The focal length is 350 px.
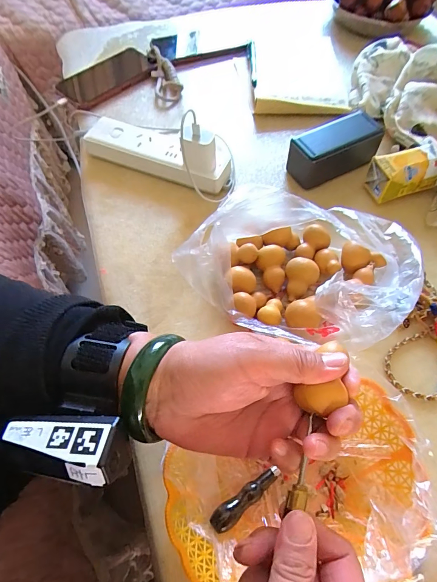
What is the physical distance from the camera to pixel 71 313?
9.42 inches

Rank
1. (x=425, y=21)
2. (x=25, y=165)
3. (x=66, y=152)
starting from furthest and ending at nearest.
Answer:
(x=66, y=152) > (x=25, y=165) > (x=425, y=21)

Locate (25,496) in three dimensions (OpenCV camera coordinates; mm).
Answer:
(-235, 254, 415)

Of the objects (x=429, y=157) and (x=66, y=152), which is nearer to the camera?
(x=429, y=157)

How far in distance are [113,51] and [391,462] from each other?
0.75 meters

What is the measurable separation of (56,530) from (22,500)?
0.215 feet

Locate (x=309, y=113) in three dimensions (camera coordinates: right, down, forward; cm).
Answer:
(14.7, -27.7, 57.4)

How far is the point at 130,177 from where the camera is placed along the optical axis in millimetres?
522

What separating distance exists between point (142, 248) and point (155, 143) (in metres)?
0.16

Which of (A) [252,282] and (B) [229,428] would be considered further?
(A) [252,282]

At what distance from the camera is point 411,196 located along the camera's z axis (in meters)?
0.48

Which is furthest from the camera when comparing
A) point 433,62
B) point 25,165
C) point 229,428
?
point 25,165

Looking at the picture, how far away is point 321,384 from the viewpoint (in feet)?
0.66

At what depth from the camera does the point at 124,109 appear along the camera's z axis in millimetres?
599

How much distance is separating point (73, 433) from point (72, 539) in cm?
37.8

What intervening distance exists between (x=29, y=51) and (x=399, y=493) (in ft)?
3.98

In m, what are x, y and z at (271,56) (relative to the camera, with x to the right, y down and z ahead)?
(0.140, -0.589, 0.949)

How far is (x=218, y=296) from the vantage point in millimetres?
347

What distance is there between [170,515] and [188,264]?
218 millimetres

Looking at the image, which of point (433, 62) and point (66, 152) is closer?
point (433, 62)

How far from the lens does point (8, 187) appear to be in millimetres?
692

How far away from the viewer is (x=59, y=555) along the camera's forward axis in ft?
1.38

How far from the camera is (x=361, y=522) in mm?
263
